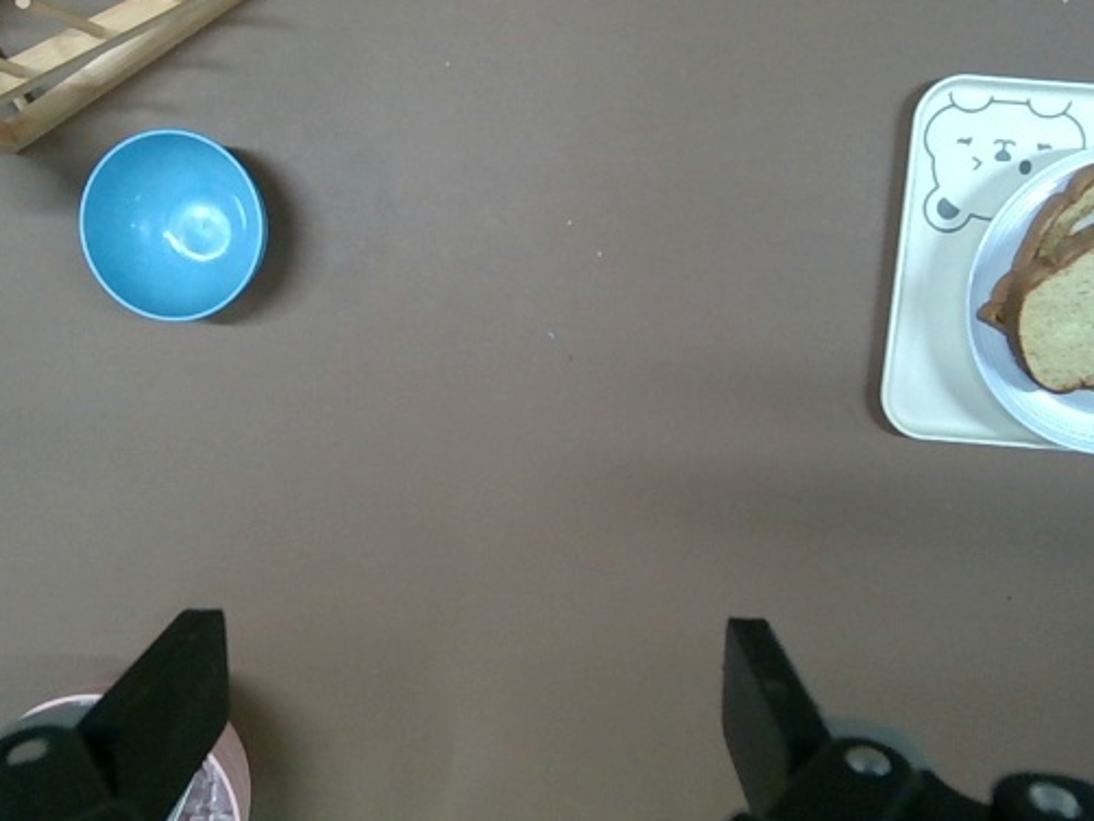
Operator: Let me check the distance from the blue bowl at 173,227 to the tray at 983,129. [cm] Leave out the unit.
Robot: 60.4
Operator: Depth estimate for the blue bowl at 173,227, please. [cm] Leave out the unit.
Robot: 63.4
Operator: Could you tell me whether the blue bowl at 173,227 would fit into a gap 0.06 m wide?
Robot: No.
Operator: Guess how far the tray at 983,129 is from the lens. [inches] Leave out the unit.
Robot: 24.1
